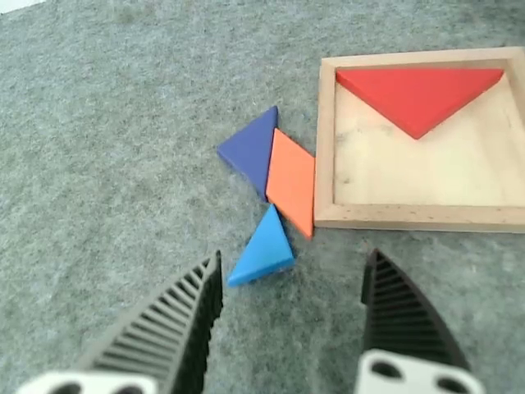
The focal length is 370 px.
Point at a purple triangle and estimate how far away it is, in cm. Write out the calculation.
Location: (251, 151)
Opposite edges: (219, 145), (270, 153)
Size in pixels = √((270 - 219)² + (153 - 145)²) = 52 px
Real size ≈ 3.2 cm
Distance = focal length × real size / size in pixels = 370 × 3.2 / 52 = 22.8 cm
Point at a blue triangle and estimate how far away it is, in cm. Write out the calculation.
Location: (263, 253)
Opposite edges: (248, 243), (289, 267)
Size in pixels = √((289 - 248)² + (267 - 243)²) = 48 px
Real size ≈ 2.3 cm
Distance = focal length × real size / size in pixels = 370 × 2.3 / 48 = 17.7 cm
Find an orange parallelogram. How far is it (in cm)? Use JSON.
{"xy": [293, 180], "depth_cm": 20.3}
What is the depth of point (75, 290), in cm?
19.8
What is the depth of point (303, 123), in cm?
22.6
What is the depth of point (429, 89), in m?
0.22
